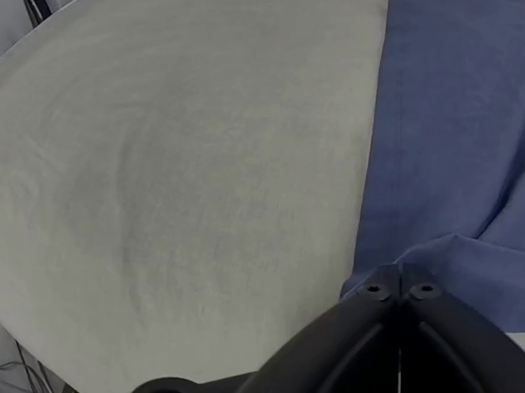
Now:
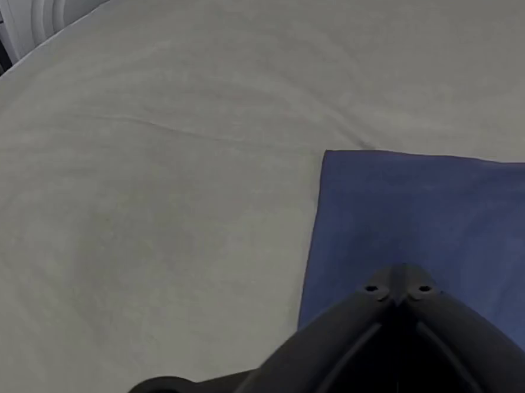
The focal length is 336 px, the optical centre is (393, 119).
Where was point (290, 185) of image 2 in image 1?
[358, 27]
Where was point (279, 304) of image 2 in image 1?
[359, 83]
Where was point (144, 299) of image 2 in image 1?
[239, 94]
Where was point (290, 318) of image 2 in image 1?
[369, 89]
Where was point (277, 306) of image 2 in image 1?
[358, 84]
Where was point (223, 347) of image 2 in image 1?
[314, 110]
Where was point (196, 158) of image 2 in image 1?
[276, 19]
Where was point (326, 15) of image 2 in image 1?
out of view
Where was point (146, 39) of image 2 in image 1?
out of view
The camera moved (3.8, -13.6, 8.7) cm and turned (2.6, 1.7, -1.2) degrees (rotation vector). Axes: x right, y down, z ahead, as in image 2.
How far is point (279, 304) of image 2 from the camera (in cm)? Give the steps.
In image 1: (359, 83)
Lens distortion: too large to triangulate
Depth ≈ 18.6 cm
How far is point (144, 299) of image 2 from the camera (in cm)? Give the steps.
In image 1: (239, 94)
Lens distortion: too large to triangulate
Depth ≈ 16.9 cm
